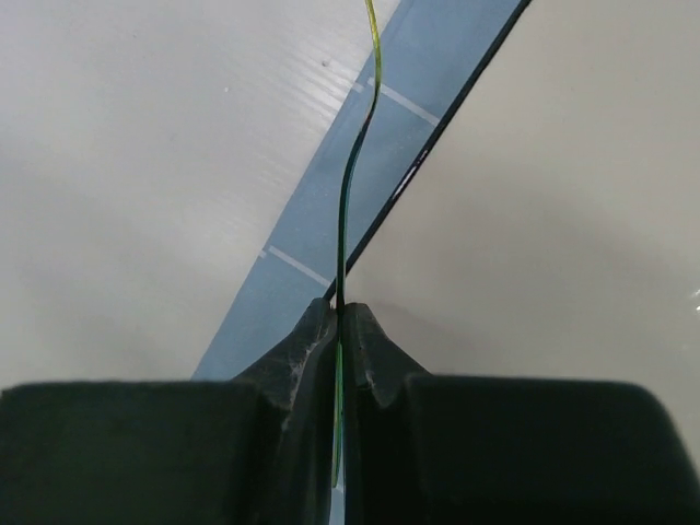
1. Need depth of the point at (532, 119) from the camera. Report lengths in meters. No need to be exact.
Close to 0.15 m.
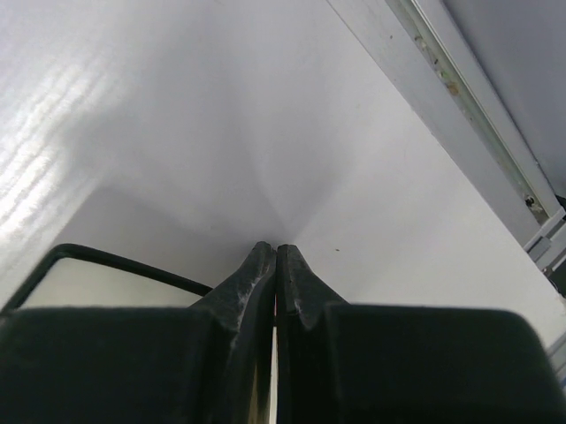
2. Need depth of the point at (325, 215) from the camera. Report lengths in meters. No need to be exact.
Close to 0.15 m.
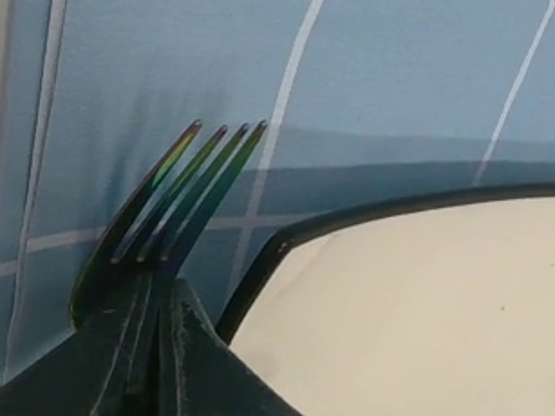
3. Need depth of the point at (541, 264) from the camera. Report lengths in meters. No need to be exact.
Close to 0.24 m.
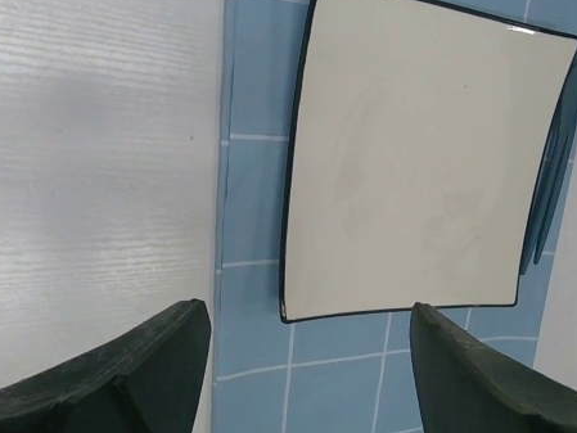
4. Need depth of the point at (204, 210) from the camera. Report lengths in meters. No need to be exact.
Close to 0.32 m.
